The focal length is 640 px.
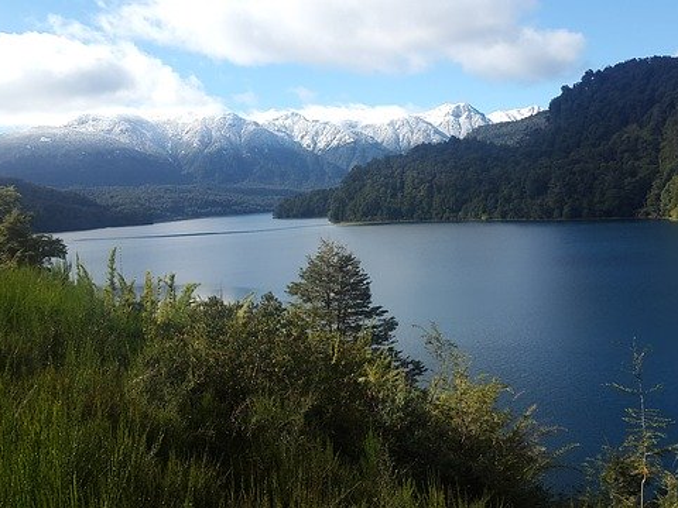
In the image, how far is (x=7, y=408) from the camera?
254cm

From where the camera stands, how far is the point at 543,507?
572cm

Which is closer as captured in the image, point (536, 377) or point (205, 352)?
point (205, 352)

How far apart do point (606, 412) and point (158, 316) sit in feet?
83.8

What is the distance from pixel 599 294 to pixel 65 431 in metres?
56.6

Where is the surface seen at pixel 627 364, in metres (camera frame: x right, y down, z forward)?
(14.87, 5.71, 32.41)

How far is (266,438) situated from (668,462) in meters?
22.9

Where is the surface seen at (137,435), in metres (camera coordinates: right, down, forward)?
(-0.84, 0.76, 2.75)

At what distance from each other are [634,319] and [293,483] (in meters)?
46.5

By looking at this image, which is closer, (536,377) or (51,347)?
(51,347)

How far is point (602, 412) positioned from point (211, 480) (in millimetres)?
27065

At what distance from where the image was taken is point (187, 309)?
17.3ft

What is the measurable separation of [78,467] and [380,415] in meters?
2.73

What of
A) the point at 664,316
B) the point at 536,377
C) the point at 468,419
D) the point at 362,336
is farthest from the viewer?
the point at 664,316

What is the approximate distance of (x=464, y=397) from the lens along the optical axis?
26.6 ft

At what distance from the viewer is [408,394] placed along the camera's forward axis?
19.7 feet

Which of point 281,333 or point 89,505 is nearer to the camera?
point 89,505

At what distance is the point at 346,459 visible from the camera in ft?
12.1

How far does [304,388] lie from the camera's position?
4.17m

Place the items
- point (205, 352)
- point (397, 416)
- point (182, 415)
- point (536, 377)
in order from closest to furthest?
point (182, 415)
point (205, 352)
point (397, 416)
point (536, 377)

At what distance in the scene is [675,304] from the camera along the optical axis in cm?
4858

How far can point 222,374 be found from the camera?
3.99 metres

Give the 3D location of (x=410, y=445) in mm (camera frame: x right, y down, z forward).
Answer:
(518, 1387, 4640)
